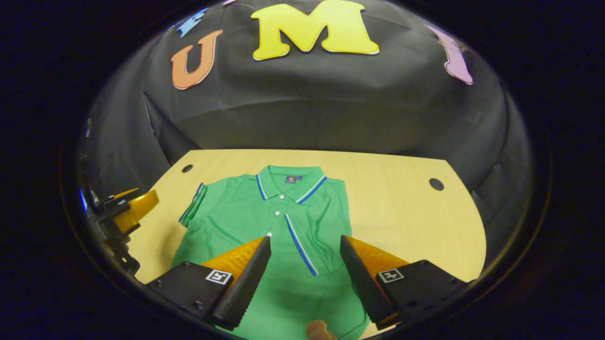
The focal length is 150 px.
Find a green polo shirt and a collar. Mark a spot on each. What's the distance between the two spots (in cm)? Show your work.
Green polo shirt: pixel (284, 203), depth ≈ 32.2 cm
Collar: pixel (299, 192), depth ≈ 34.5 cm
Gap across the image ≈ 4.0 cm
Depth gap = 34.5 - 32.2 = 2.3 cm
Total distance = √(gap across the image² + depth gap²) = √(4.0² + 2.3²) = 4.6 cm
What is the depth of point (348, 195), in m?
0.331
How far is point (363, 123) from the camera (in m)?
0.401
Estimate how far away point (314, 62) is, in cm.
29.5
